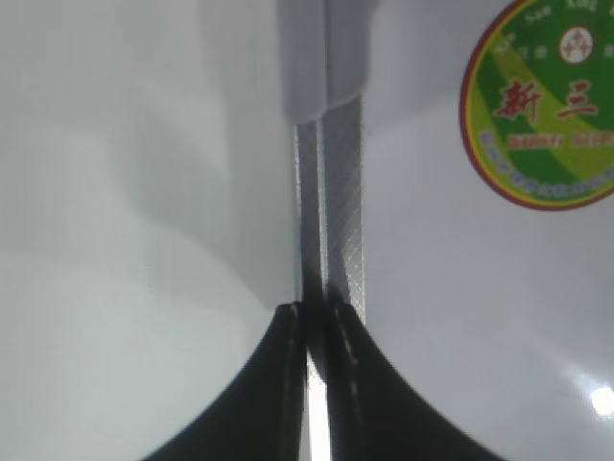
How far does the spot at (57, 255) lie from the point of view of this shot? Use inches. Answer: About 4.5 in
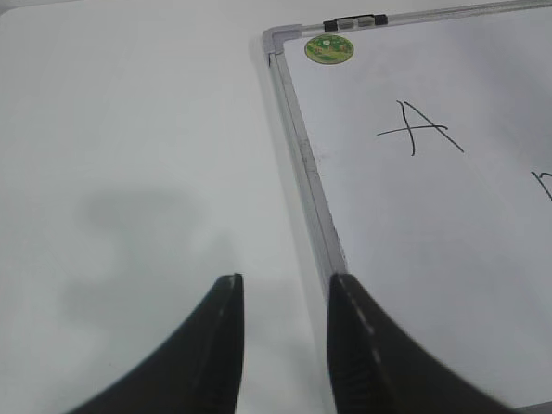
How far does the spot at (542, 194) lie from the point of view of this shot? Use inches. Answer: About 16.1 in
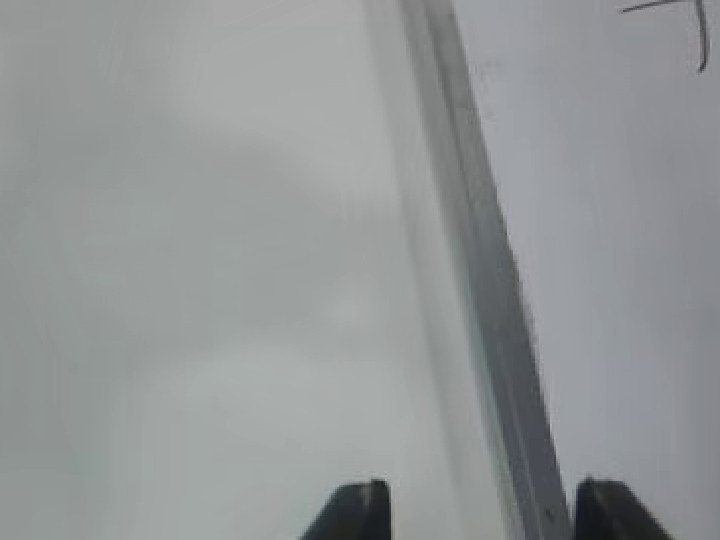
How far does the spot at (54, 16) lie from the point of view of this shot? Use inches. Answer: About 16.2 in
